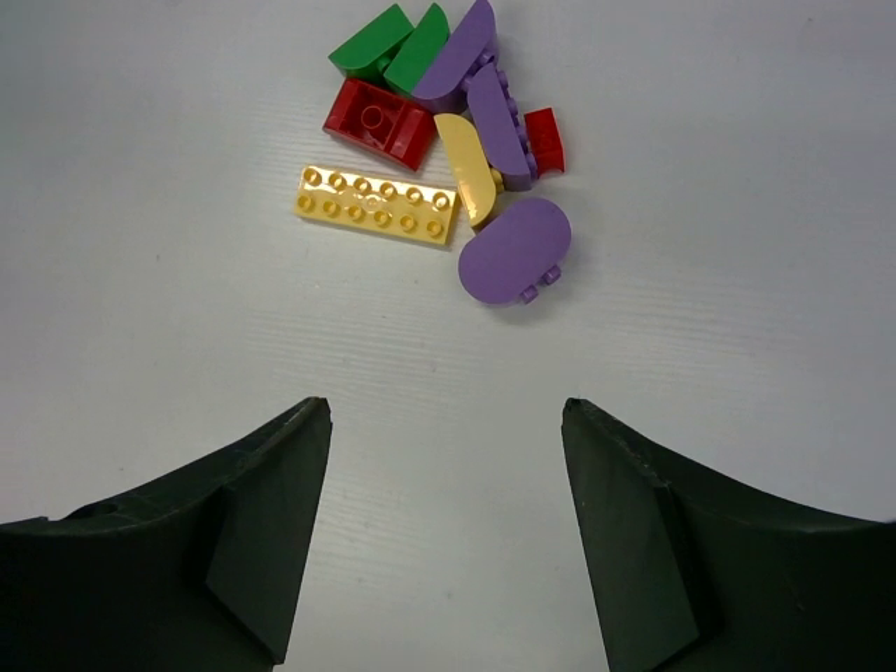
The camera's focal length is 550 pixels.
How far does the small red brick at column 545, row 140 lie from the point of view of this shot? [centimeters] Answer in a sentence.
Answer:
The estimated depth of the small red brick at column 545, row 140 from the camera is 29.7 cm.
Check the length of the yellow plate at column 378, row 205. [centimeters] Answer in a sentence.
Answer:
From one end to the other, the yellow plate at column 378, row 205 is roughly 9.7 cm.
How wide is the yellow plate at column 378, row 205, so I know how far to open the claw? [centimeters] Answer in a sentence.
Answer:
The real width of the yellow plate at column 378, row 205 is roughly 3.2 cm.
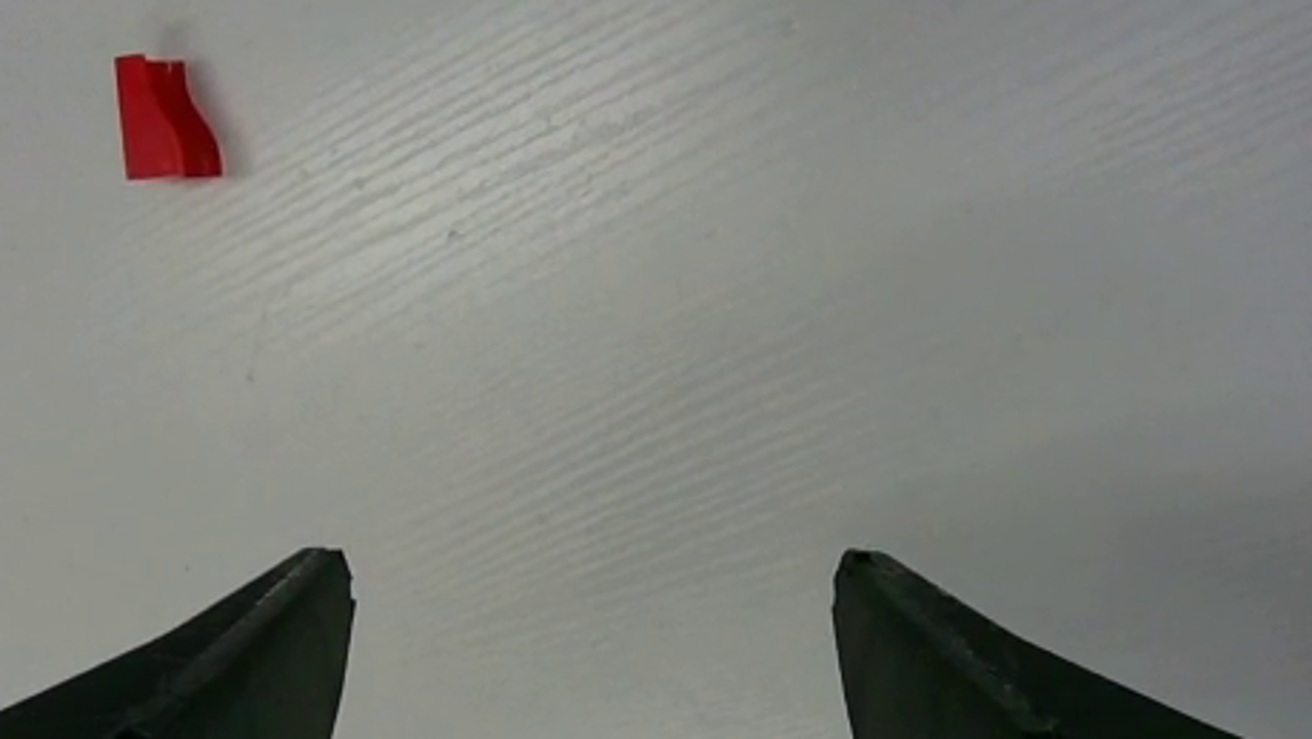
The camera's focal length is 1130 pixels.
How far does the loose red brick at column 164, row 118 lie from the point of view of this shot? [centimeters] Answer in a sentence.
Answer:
The estimated depth of the loose red brick at column 164, row 118 from the camera is 28.7 cm.
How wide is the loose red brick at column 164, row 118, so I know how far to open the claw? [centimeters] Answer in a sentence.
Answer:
The real width of the loose red brick at column 164, row 118 is roughly 2.1 cm.
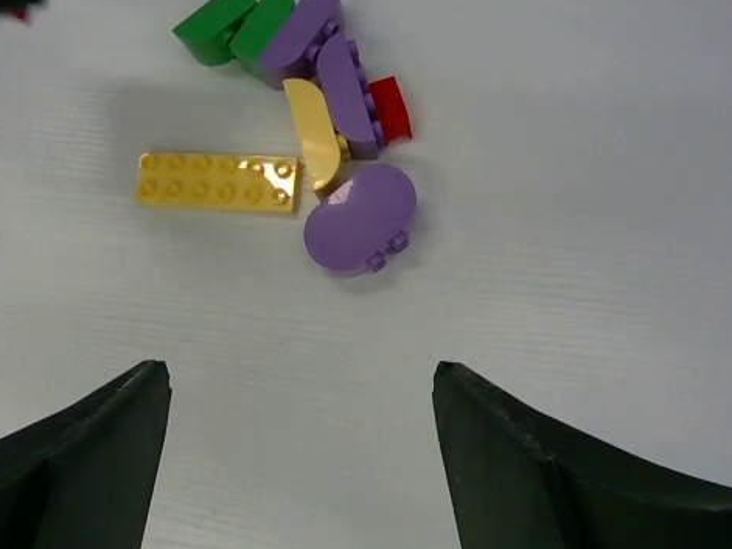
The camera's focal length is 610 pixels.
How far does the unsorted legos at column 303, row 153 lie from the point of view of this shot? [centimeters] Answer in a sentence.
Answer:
The estimated depth of the unsorted legos at column 303, row 153 from the camera is 31.7 cm.
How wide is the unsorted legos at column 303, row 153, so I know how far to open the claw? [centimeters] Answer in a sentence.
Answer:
The real width of the unsorted legos at column 303, row 153 is roughly 1.9 cm.
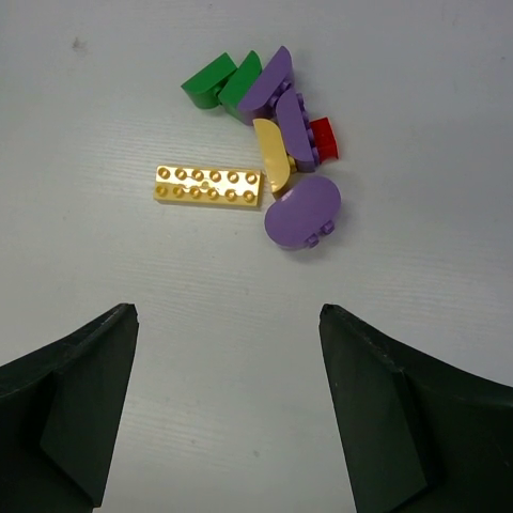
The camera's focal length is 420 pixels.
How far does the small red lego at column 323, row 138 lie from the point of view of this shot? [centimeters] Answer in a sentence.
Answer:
The estimated depth of the small red lego at column 323, row 138 from the camera is 33.6 cm.
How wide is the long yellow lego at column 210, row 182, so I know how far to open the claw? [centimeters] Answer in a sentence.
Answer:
The real width of the long yellow lego at column 210, row 182 is roughly 3.0 cm.
